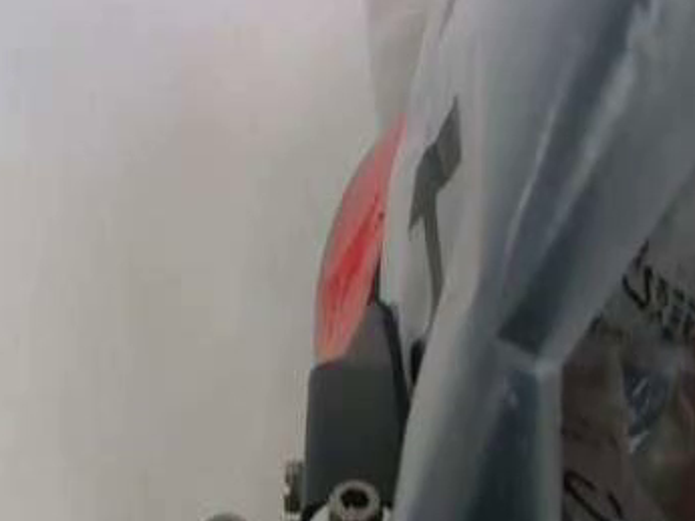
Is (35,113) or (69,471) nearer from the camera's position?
(35,113)

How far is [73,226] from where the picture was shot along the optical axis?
1.340ft

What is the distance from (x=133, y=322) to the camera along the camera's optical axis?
43.7 cm

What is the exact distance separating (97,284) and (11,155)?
77mm

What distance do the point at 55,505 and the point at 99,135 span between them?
226mm

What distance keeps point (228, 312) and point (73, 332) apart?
104 mm

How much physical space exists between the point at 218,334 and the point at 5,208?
0.145 meters

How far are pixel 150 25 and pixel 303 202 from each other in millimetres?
119

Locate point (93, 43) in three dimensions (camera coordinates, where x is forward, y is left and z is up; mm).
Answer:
(374, 142, 91)

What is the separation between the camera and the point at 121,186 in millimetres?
404

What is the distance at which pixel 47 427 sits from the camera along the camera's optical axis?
45.6cm

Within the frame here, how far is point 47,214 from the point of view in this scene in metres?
0.403

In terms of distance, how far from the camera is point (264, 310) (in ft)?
1.466

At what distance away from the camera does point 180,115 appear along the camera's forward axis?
1.294 ft

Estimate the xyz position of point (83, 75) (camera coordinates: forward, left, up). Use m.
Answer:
(0.379, 0.150, 0.078)

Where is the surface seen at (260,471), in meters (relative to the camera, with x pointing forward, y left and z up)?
(0.494, 0.066, -0.123)

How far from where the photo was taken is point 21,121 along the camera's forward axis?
1.256ft

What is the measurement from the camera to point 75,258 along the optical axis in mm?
415

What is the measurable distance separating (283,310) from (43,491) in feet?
0.694
